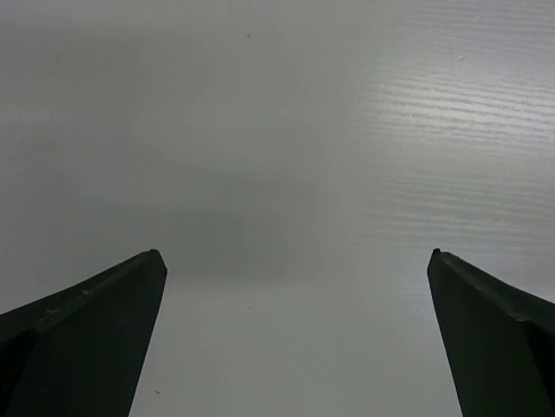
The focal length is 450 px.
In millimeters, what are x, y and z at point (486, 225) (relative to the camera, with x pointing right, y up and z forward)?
(126, -10, 260)

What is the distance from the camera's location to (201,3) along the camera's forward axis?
0.783 ft

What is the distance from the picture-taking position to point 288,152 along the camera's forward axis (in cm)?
25.5

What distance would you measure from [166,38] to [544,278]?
26.5cm

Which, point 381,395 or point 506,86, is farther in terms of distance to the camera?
point 381,395

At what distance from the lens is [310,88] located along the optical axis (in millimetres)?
246

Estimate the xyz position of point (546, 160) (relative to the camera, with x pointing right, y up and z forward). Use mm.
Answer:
(158, 29, 249)

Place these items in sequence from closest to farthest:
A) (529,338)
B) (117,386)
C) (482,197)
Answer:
1. (529,338)
2. (117,386)
3. (482,197)

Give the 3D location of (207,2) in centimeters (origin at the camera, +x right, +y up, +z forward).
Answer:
(-3.7, 10.9, 23.8)

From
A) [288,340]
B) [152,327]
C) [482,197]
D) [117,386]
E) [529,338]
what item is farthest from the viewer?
[288,340]

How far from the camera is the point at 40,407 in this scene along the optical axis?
8.7cm

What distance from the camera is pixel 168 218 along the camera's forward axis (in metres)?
0.268

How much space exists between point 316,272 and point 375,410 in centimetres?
10.7

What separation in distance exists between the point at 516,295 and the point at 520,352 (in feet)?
0.065

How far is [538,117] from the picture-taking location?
0.799 ft

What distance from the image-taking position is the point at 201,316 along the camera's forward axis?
283mm

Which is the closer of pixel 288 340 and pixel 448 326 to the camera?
pixel 448 326

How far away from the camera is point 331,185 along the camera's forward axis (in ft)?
0.849

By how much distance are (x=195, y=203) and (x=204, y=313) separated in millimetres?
71

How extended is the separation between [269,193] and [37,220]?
13.7 centimetres

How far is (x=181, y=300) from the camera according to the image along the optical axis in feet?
0.920

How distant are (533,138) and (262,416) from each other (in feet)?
0.803

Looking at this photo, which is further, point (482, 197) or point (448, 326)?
point (482, 197)
